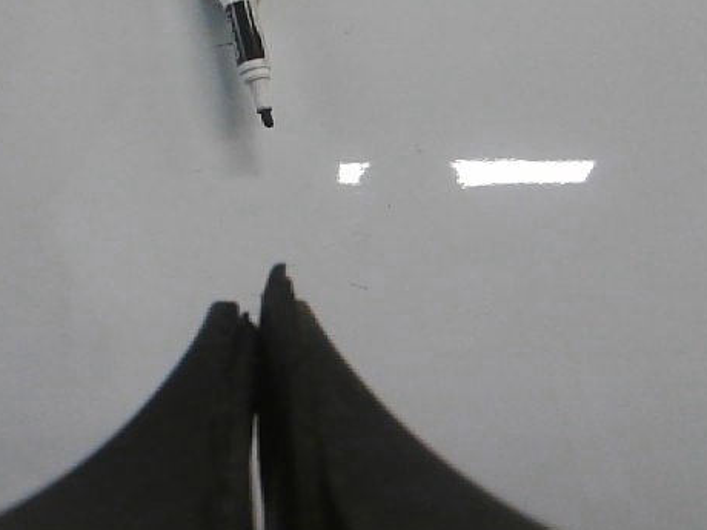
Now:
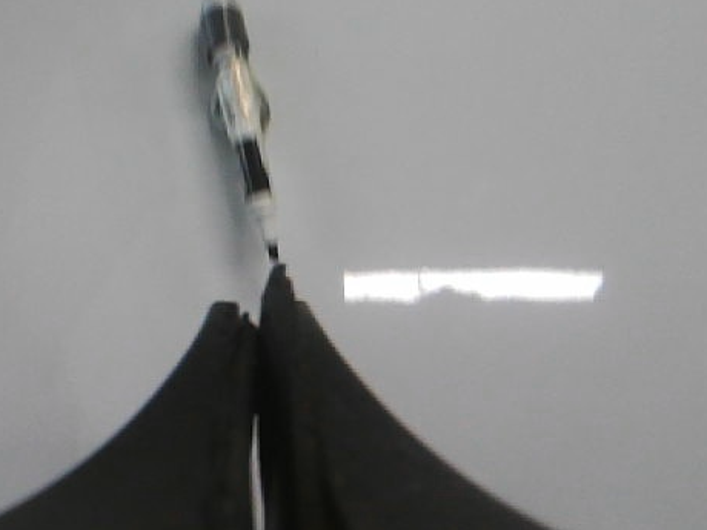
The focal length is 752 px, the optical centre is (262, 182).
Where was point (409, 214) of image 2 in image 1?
[408, 88]
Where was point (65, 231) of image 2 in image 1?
[49, 104]
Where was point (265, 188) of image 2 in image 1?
[259, 57]
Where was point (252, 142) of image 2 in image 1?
[245, 8]
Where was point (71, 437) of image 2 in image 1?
[61, 309]
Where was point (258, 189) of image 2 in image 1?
[251, 59]
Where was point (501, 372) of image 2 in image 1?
[495, 248]
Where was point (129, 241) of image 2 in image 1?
[117, 115]
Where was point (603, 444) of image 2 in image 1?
[594, 318]
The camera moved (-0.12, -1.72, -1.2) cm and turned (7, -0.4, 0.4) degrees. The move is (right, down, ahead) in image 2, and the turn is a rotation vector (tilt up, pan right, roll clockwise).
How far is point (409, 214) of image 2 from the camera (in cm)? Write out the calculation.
In image 1: (408, 88)
Lens distortion: small
Without the rotation = (408, 88) rotated by (-7, 0.4, -0.4) degrees = (412, 179)
Shift in y = 179 - 214 = -35 px
Pixels from centre = 179 - 182 = -3 px
Depth = (focal length × move down - pixels from centre × move ahead) / shift = (752 × (-1.72) - (-3) × (-1.2)) / (-35) = (-1293.44 - 3.6) / (-35) = -1297.04 / (-35) = 37.1 cm
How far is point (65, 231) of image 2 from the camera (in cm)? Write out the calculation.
In image 1: (49, 104)
Lens distortion: small
Without the rotation = (49, 104) rotated by (-7, 0.4, -0.4) degrees = (56, 198)
Shift in y = 198 - 231 = -33 px
Pixels from centre = 198 - 182 = 16 px
Depth = (focal length × move down - pixels from centre × move ahead) / shift = (752 × (-1.72) - 16 × (-1.2)) / (-33) = (-1293.44 - (-19.2)) / (-33) = -1274.24 / (-33) = 38.6 cm
